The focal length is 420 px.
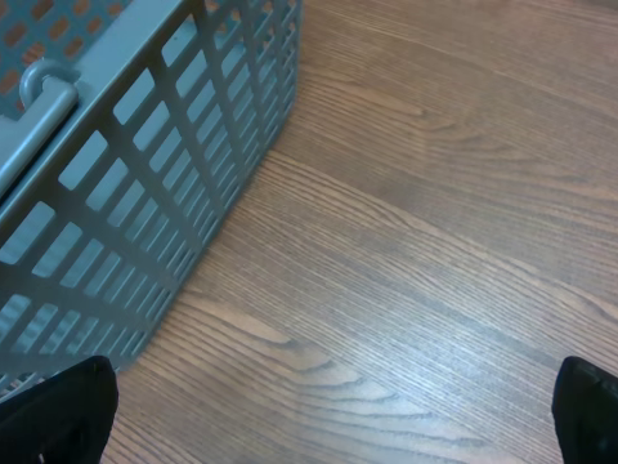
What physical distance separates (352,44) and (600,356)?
1.363ft

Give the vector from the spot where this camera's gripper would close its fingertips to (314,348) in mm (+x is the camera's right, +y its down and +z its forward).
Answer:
(2, 69, 276)

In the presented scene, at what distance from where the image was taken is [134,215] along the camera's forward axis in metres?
0.234

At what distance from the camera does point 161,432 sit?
1.159 ft

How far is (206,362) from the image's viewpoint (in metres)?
0.372

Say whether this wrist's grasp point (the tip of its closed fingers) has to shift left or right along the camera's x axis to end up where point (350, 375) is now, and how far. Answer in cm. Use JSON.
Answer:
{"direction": "right", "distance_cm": 3.3}

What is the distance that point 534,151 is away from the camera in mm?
434

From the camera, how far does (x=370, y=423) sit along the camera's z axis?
0.348m

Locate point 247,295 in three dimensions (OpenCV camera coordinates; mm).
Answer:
(-56, 59, 391)

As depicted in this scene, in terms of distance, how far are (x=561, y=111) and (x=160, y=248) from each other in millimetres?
441

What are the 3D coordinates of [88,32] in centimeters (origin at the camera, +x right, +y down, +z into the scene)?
(-20.3, -18.3, 39.1)

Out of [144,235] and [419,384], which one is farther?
[419,384]

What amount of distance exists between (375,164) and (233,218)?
0.155 metres

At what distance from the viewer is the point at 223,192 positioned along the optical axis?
1.141 ft

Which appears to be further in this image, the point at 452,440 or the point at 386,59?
the point at 386,59

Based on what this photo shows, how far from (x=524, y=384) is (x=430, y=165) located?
0.739 feet

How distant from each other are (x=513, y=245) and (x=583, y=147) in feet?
0.480

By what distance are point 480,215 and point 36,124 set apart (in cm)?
37.6

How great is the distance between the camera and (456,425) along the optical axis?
0.344 m

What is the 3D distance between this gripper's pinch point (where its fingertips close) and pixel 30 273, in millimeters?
147

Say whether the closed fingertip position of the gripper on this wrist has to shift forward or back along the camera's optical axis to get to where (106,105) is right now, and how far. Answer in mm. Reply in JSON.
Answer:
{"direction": "forward", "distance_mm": 64}

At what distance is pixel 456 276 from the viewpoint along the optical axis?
389mm

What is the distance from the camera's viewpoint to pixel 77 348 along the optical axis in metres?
0.253

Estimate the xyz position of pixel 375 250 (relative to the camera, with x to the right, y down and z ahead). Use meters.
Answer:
(0.064, 0.018, 0.401)

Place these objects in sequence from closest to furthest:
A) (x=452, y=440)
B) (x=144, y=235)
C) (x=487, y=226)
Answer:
(x=144, y=235), (x=452, y=440), (x=487, y=226)

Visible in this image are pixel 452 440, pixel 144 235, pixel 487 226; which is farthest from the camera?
pixel 487 226

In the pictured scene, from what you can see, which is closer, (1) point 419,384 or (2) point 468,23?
(1) point 419,384
